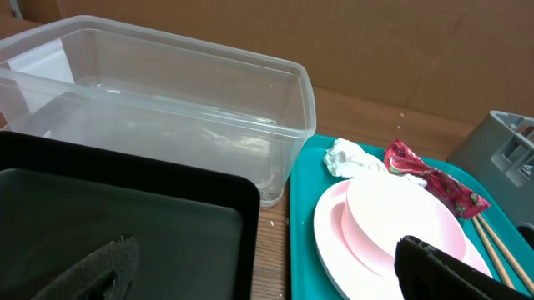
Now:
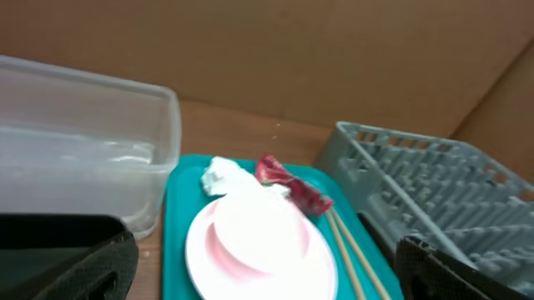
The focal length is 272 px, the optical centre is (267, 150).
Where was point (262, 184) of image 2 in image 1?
[391, 173]
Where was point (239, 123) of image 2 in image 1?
[359, 110]
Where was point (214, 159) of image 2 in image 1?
[338, 140]
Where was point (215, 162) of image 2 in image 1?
[340, 143]
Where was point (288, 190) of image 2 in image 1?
[425, 182]
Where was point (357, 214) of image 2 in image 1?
[518, 227]
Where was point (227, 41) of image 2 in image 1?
[355, 20]
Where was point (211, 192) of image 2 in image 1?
[336, 173]
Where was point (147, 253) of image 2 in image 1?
[271, 223]
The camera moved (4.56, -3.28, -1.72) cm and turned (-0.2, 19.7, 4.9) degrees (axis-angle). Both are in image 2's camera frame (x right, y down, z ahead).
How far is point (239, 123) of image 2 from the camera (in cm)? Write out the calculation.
Match in image 1: (359, 110)
Lens distortion: small
With the camera's turn undone = (359, 110) rotated by (0.2, -19.7, -4.9) degrees = (259, 108)
Shift in x = 259 - 239 = 20 px
Pixels from centre = 259 - 267 = -8 px
Depth = (focal length * move right - pixels from centre * move ahead) / shift = (272 * 4.56 - (-8) * (-1.72)) / 20 = (1240.32 - 13.76) / 20 = 1226.56 / 20 = 61.3 cm
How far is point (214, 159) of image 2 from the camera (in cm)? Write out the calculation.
Match in image 1: (338, 140)
Lens distortion: small
With the camera's turn undone = (338, 140) rotated by (0.2, -19.7, -4.9) degrees = (242, 137)
Shift in x = 242 - 214 = 28 px
Pixels from centre = 242 - 267 = -25 px
Depth = (focal length * move right - pixels from centre * move ahead) / shift = (272 * 4.56 - (-25) * (-1.72)) / 28 = (1240.32 - 43) / 28 = 1197.32 / 28 = 42.8 cm
